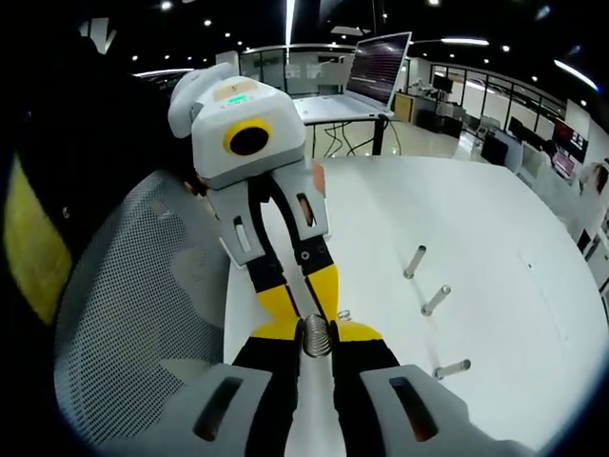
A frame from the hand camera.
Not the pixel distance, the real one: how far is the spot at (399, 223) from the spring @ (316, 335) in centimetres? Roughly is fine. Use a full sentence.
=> A string stretched from the spot at (399, 223) to the spring @ (316, 335) would measure 29 centimeters.
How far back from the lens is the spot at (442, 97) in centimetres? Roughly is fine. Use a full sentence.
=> The spot at (442, 97) has a depth from the camera of 328 centimeters.
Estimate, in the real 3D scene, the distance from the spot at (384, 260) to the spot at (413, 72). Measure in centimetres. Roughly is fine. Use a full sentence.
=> As the crow flies, the spot at (384, 260) to the spot at (413, 72) is 595 centimeters.
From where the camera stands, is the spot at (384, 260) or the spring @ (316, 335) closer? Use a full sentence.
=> Looking at the spot at (384, 260) and the spring @ (316, 335), what sits nearer the lens is the spring @ (316, 335).
